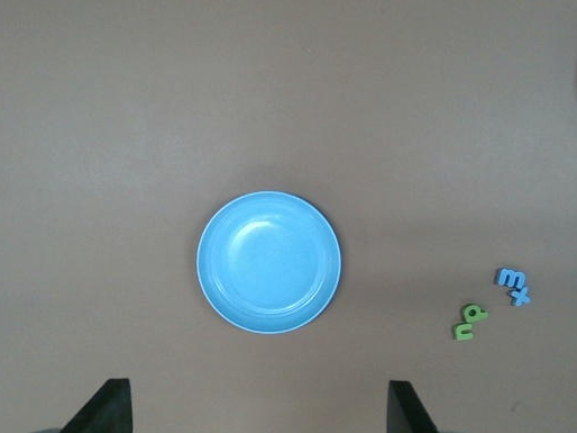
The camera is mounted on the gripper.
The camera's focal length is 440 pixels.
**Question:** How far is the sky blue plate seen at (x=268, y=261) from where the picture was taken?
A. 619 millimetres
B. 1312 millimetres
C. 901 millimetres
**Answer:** A

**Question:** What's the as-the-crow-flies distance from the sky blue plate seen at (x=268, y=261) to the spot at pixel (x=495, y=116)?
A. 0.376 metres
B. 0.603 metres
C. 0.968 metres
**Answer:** A

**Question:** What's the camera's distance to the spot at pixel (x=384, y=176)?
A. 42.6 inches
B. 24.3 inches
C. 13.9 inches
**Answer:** B

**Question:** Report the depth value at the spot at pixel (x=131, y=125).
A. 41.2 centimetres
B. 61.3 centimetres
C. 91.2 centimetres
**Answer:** B

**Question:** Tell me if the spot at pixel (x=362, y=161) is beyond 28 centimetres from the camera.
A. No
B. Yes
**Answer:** B

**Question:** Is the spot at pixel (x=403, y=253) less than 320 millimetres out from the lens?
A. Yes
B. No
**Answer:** B

